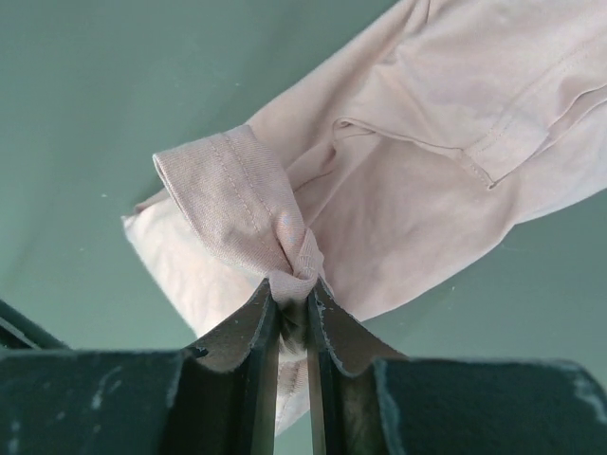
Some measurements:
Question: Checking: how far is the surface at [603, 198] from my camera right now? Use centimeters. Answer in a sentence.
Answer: From the viewpoint of this photo, the surface at [603, 198] is 23.2 cm away.

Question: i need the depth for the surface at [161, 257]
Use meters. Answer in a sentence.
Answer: The depth of the surface at [161, 257] is 0.259 m.

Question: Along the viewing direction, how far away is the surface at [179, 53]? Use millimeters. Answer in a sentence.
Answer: Along the camera's viewing axis, the surface at [179, 53] is 242 mm out.

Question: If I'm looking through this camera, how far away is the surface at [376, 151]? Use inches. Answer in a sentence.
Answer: The surface at [376, 151] lies at roughly 8.9 in from the camera.

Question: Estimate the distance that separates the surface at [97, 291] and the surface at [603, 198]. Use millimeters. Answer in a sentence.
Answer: The surface at [603, 198] lies at a distance from the surface at [97, 291] of about 372 mm.

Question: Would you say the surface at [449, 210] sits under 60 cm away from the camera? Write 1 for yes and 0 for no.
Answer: 1

